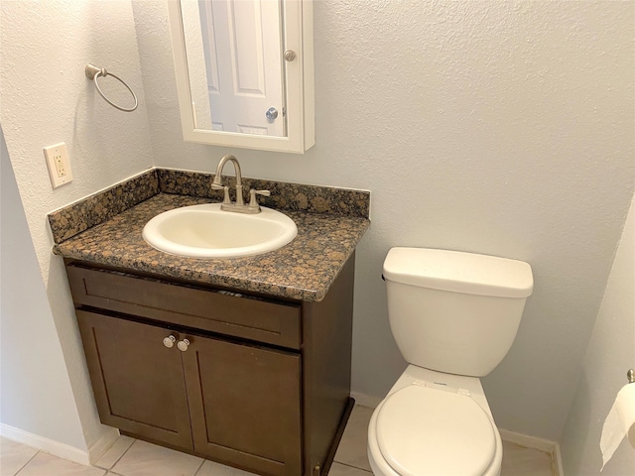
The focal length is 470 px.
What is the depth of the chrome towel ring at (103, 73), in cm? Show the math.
Opposite edges: (85, 66), (136, 110)
Physical size ≈ 19.8 cm
Size in the image = √((136 − 85)² + (110 − 66)²) = 67 px
Distance from the camera = focal length × physical size / size in the image = 470 × 19.8 / 67 = 138.9 cm
